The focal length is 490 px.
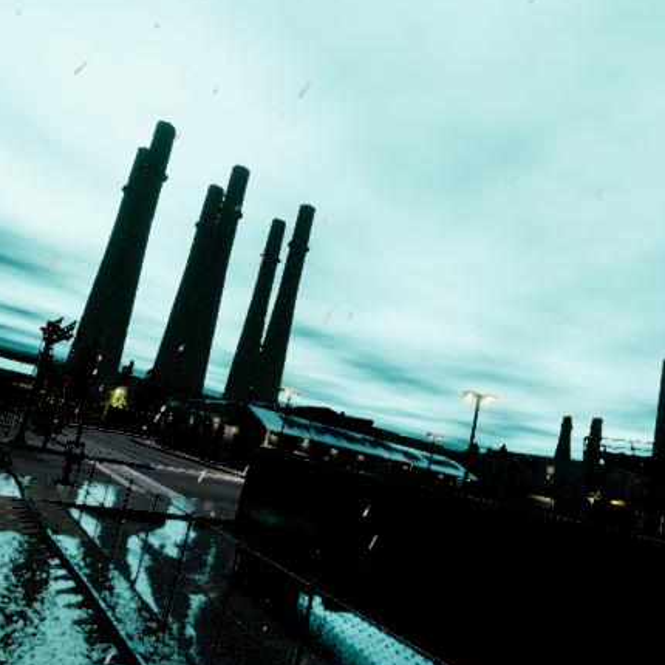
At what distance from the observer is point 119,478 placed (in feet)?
97.6

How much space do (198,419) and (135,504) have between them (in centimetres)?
5239

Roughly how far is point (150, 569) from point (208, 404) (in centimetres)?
5957

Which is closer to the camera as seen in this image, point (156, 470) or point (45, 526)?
point (45, 526)

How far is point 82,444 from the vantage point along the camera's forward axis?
2263 centimetres

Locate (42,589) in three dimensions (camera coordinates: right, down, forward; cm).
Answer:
(-516, 462, 829)

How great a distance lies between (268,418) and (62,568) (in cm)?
4866

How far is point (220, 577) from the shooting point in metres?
13.9

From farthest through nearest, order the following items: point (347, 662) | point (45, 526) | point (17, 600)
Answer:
point (45, 526) → point (347, 662) → point (17, 600)

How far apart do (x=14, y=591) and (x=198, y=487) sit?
1025 inches

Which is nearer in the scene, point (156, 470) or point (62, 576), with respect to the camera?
point (62, 576)

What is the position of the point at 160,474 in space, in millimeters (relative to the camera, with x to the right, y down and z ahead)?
(-13526, 11337, 37493)

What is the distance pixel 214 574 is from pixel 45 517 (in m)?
5.61

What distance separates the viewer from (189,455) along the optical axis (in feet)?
224

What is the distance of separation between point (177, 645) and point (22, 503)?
11.1 meters

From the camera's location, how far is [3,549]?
35.8 feet

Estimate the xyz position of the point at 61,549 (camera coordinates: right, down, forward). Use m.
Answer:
(-6.39, 5.18, 11.08)

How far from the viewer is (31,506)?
15134 mm

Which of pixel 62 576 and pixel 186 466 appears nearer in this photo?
pixel 62 576

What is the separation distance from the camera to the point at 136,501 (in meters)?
21.1

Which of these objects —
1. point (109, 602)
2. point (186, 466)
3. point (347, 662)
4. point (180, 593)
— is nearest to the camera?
point (109, 602)

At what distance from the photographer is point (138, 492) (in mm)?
23924

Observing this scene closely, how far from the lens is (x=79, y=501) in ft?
60.5
